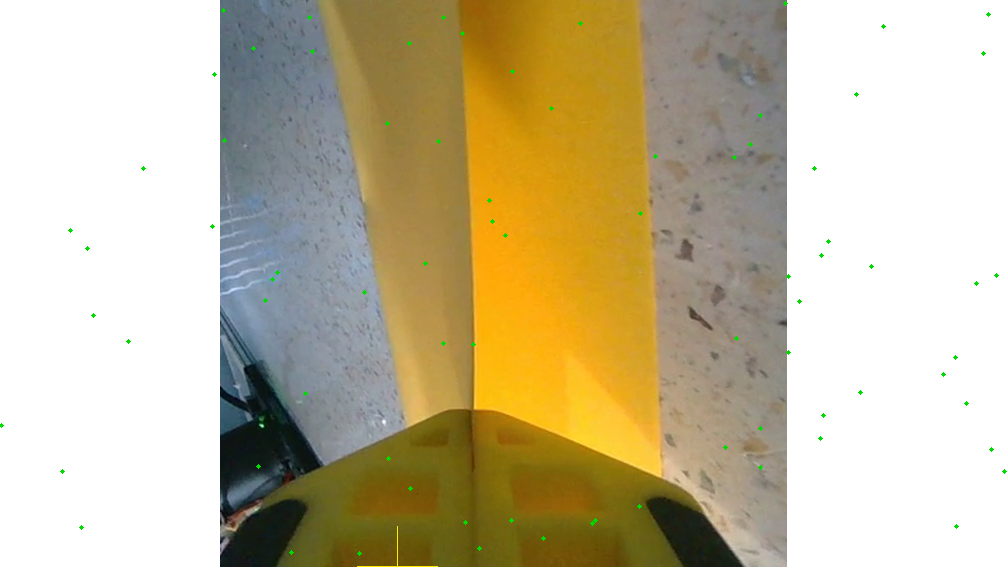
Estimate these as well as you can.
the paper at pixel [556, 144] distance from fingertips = 5.1 cm
